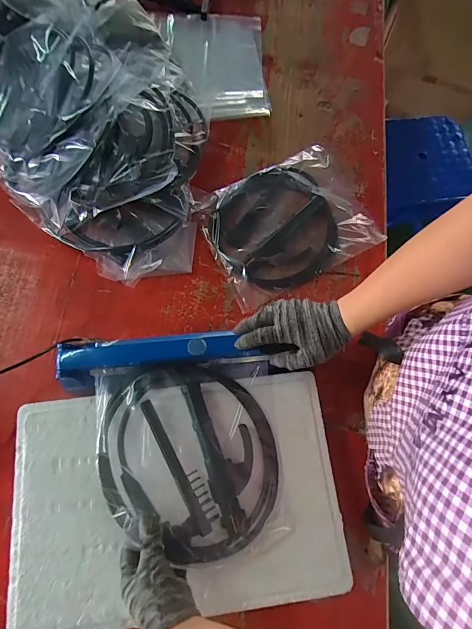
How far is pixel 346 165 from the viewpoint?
711 mm

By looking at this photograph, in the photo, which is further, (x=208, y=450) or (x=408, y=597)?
(x=208, y=450)

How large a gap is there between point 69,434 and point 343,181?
64.7 centimetres

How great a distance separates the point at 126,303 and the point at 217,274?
0.169 m

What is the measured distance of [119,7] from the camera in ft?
2.406

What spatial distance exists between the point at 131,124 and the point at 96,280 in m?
0.274

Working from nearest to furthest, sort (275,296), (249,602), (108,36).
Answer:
1. (249,602)
2. (275,296)
3. (108,36)

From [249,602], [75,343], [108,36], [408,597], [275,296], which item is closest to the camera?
[408,597]

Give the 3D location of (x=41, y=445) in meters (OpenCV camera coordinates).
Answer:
(-0.266, 0.179, 0.488)

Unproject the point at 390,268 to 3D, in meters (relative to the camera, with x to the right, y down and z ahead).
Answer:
(0.168, -0.050, 0.386)

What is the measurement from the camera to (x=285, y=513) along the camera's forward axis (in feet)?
1.531

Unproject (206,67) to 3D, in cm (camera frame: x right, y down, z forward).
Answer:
(-6.4, -54.5, 78.5)

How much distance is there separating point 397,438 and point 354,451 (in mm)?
207

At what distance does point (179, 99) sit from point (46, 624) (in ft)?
2.737

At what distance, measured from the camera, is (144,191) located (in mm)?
582

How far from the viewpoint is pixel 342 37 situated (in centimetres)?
80.2

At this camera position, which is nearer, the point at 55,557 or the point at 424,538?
the point at 424,538

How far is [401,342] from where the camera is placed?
1.504 ft

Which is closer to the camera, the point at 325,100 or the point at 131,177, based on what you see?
the point at 131,177

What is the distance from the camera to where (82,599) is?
1.441 ft

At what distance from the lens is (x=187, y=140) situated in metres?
0.667

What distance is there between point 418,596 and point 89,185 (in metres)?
0.664

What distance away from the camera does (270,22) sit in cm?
81.7
